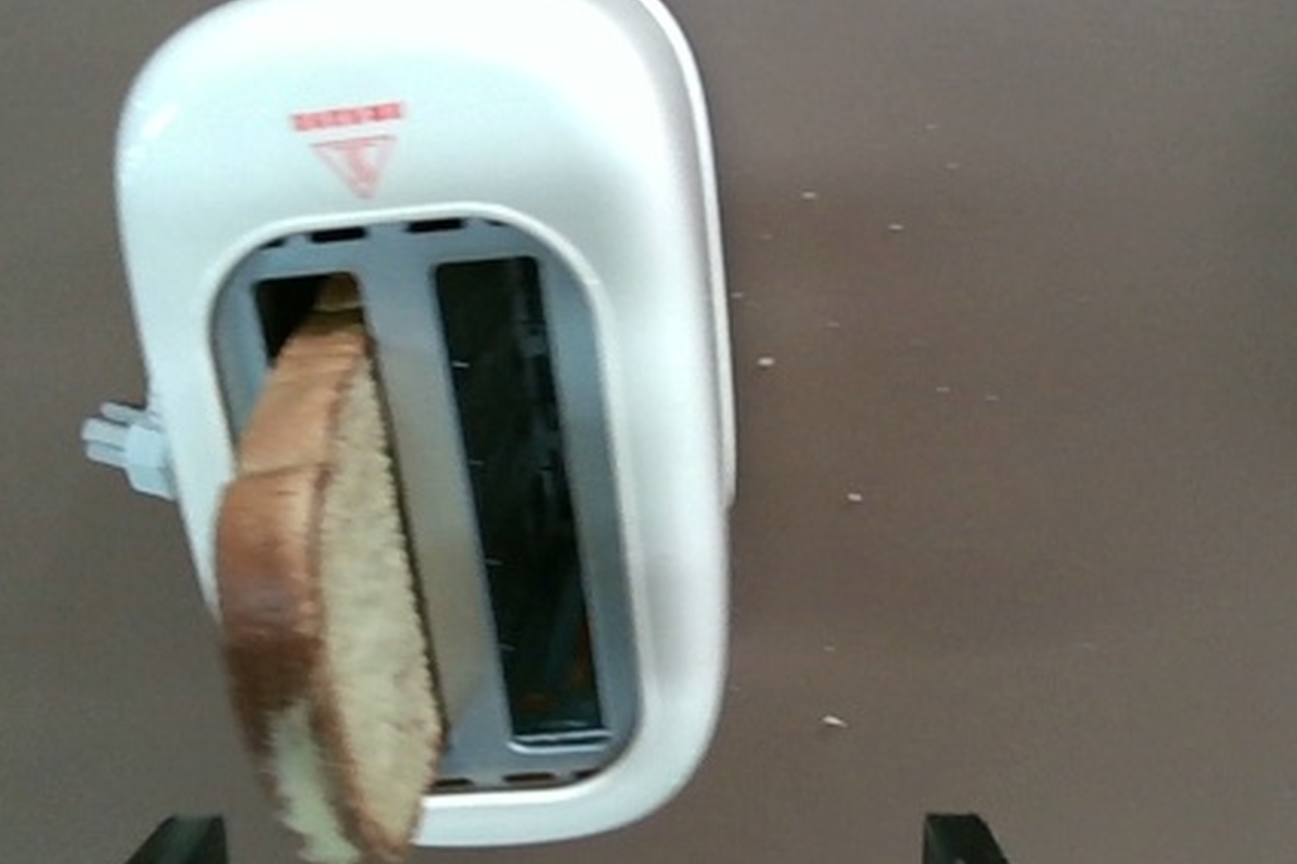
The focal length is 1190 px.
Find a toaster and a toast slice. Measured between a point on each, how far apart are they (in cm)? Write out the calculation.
Toaster: at (456, 123), depth ≈ 24.8 cm
Toast slice: at (328, 664), depth ≈ 21.7 cm
Difference in the image plane ≈ 10.8 cm
Depth difference = 24.8 - 21.7 = 3.1 cm
Straight-line distance = √(difference in the image plane² + depth difference²) = √(10.8² + 3.1²) = 11.2 cm
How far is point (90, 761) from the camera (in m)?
0.508
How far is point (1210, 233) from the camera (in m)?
0.411
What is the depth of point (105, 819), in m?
0.519
